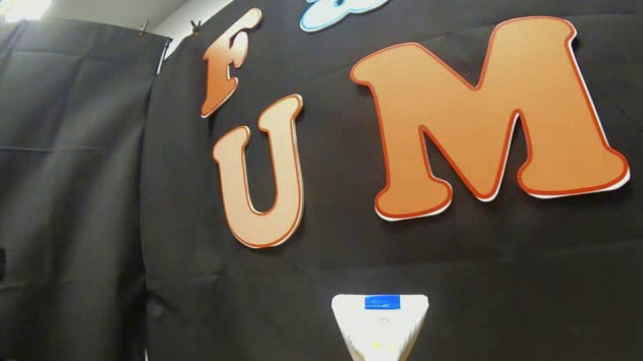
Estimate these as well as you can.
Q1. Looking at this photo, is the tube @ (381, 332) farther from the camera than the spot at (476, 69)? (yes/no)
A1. no

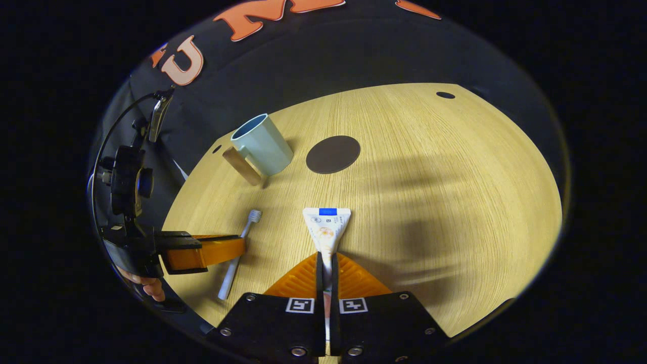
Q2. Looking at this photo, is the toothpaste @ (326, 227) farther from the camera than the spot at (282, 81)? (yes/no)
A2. no

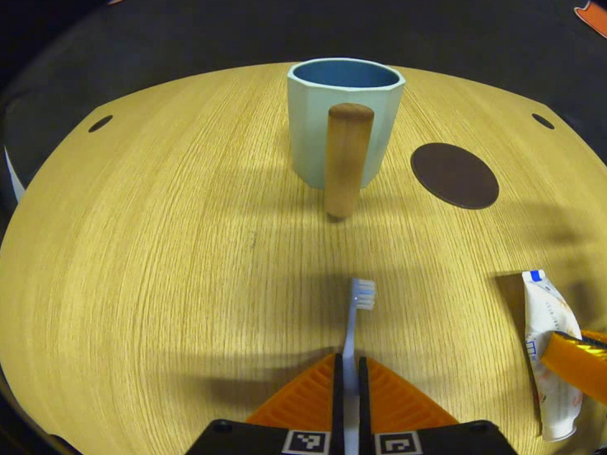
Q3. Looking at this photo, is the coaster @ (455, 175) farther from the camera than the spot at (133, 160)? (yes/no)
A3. no

